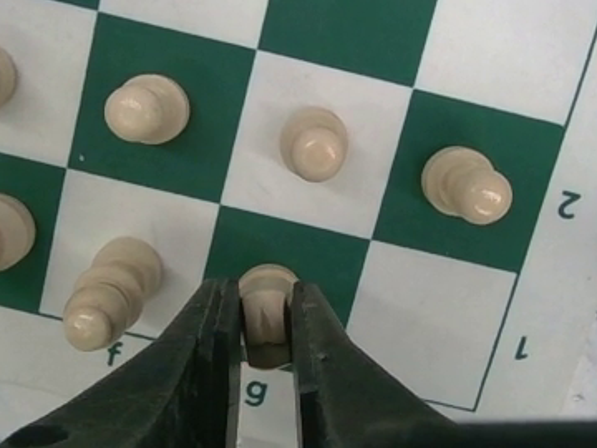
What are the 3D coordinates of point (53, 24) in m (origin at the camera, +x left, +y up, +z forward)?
(0.056, 0.045, 0.161)

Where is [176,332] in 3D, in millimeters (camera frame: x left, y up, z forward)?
(19, -17, 112)

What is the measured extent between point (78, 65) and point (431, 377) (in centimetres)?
11.4

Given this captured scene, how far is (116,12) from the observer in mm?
161

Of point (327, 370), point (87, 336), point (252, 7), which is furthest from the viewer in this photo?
point (252, 7)

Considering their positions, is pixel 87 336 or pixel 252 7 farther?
pixel 252 7

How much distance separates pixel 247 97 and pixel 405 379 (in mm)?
80

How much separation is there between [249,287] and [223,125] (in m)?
0.039

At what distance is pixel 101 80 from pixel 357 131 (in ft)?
0.197

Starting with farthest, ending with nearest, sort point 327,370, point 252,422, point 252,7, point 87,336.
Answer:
point 252,422
point 252,7
point 87,336
point 327,370

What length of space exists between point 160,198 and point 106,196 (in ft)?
0.041

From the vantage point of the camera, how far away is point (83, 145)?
0.168 meters

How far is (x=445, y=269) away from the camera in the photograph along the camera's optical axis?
0.175m

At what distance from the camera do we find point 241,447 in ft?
0.610

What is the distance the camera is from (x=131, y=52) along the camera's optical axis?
16.3cm

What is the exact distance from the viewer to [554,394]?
0.601 ft

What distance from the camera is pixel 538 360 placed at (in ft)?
0.594

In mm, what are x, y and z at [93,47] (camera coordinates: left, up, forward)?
(47, 40, 163)

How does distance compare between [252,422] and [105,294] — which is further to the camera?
[252,422]

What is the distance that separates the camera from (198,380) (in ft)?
0.311

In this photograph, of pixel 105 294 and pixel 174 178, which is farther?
pixel 174 178

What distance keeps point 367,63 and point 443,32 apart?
1.9 centimetres

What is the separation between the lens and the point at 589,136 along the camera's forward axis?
169 mm
